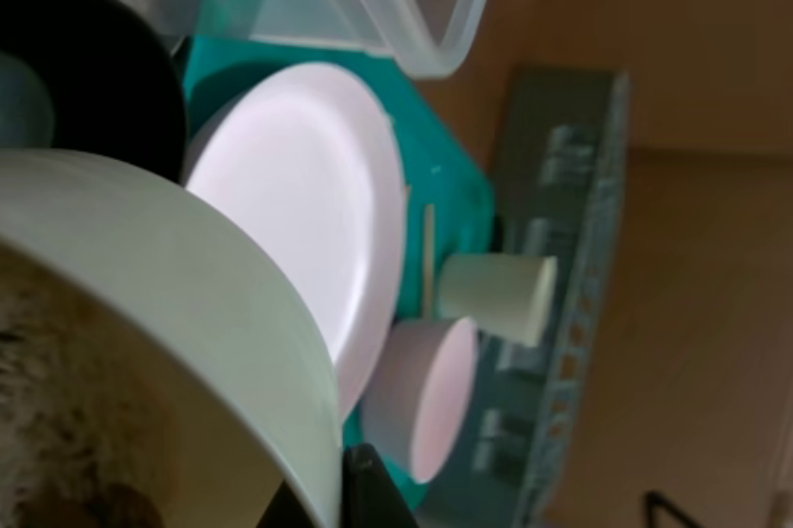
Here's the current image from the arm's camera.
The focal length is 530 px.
the teal tray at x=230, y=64 forward distance from tips along the gripper's axis - 141 millimeters
the teal tray horizontal side vs hand - Left
Up/down to aim the gripper at the teal tray (camera frame) - Up
